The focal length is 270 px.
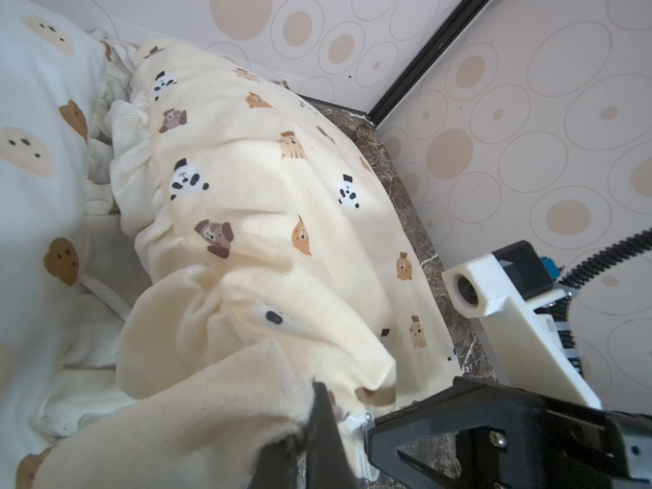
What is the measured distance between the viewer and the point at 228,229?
0.167 m

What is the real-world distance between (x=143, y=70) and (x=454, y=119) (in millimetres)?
617

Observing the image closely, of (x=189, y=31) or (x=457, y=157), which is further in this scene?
(x=457, y=157)

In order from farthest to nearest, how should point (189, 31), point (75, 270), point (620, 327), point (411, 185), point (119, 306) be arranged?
point (411, 185)
point (620, 327)
point (189, 31)
point (119, 306)
point (75, 270)

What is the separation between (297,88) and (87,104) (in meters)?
0.440

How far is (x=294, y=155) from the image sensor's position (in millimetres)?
219

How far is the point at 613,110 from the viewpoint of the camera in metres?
0.473

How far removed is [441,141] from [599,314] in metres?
0.423

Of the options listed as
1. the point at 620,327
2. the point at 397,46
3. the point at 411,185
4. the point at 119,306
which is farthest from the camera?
the point at 411,185

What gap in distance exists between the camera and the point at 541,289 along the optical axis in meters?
0.169

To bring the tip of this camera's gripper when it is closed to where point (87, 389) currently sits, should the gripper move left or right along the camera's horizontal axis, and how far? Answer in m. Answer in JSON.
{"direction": "left", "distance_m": 0.159}

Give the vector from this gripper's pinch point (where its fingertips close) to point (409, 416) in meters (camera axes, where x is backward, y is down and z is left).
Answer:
(-0.062, 0.039, -0.055)

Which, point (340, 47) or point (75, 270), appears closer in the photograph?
point (75, 270)

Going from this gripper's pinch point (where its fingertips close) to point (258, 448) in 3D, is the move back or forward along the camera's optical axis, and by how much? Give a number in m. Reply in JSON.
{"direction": "back", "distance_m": 0.024}

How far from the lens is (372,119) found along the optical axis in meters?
0.780

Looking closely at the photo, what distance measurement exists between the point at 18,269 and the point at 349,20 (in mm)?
613

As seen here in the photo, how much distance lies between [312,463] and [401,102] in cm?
81.2

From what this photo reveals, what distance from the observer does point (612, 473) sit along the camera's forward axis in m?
0.124

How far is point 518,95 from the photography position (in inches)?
22.04

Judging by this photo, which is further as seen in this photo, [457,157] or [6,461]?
[457,157]

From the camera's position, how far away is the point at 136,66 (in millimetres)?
299

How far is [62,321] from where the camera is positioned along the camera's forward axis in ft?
0.570

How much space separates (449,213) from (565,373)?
0.571 metres

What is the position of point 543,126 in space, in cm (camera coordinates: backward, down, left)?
(-53.8, -20.0, -39.2)

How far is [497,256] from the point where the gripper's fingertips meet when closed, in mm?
143

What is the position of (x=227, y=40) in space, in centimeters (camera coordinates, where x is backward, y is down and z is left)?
(-46.7, -33.7, 17.5)

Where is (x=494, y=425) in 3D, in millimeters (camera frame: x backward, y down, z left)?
(-145, 84, -83)
